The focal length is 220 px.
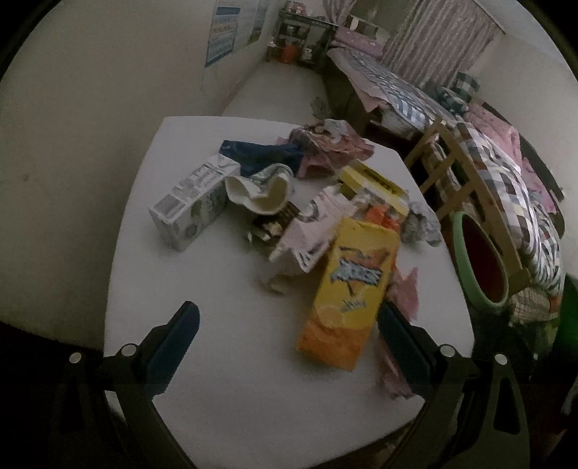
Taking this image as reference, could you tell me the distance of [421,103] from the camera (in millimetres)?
1069

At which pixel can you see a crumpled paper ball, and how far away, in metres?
(421, 222), 0.298 metres

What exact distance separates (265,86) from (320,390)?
6.451 feet

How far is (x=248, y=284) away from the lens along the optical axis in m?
0.229

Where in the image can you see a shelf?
(300,39)

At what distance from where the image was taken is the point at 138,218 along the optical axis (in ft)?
0.743

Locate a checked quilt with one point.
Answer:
[506, 173]

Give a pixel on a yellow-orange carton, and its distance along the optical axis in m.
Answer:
(350, 289), 0.184 m

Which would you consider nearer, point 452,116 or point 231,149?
point 231,149

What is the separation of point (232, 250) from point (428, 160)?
95.0 centimetres

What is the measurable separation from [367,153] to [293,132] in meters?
0.123

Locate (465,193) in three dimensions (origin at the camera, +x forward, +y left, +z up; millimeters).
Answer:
(580, -610, 171)

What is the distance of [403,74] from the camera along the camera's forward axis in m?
2.119

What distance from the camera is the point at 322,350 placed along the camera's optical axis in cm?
17.6

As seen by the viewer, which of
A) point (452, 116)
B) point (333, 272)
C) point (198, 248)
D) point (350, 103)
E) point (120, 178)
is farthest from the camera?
point (452, 116)

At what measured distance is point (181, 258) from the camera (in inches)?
8.70

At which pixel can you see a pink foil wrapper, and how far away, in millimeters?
(405, 292), 188 millimeters

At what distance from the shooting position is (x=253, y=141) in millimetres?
348

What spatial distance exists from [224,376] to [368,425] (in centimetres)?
17.2

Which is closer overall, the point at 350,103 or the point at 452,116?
the point at 350,103

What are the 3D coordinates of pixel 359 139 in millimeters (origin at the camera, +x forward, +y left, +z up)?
(327, -116, 170)

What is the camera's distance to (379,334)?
23.9 centimetres

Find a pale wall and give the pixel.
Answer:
(90, 108)
